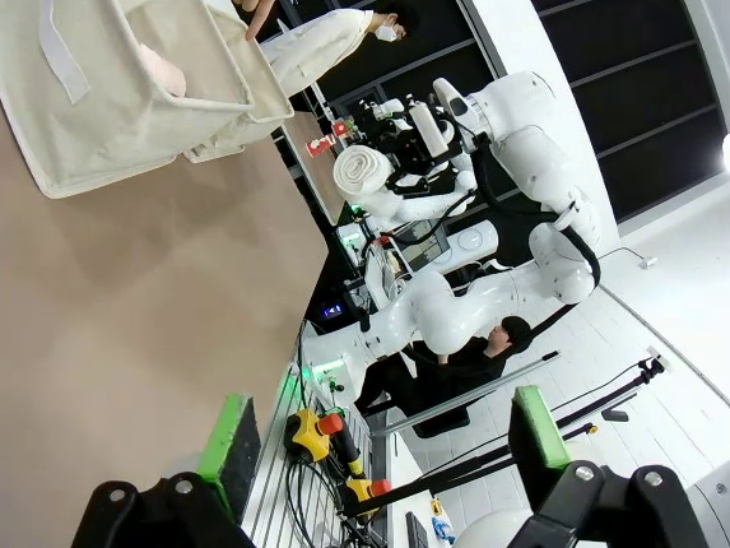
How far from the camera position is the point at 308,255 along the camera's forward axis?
988mm

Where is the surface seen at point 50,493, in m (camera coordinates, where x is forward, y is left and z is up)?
(0.208, 0.189, -0.131)

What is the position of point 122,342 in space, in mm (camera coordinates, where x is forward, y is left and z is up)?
(341, 199, -56)

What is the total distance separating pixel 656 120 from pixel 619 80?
0.611 m

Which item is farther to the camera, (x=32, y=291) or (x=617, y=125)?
(x=617, y=125)

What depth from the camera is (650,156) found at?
4.167m

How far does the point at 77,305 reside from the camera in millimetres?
305

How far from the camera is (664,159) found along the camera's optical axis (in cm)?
416.8

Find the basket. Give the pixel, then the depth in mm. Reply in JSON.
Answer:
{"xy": [97, 100], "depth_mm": 285}

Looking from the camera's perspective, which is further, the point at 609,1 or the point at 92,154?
the point at 609,1

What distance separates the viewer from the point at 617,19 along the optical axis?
3723mm

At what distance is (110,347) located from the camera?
32.3cm

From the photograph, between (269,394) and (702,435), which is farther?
(702,435)

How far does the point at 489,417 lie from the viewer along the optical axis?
9.822 ft

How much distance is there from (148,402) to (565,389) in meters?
3.351

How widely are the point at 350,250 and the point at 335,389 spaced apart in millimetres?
1175

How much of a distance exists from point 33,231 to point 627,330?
385.5cm

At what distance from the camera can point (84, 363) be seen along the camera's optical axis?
0.948 feet
